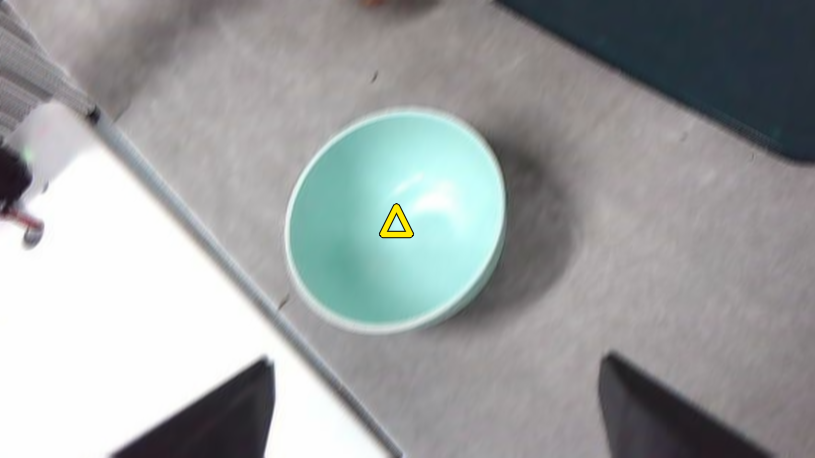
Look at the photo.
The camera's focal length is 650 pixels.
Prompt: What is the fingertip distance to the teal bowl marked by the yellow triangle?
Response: 26.8 centimetres

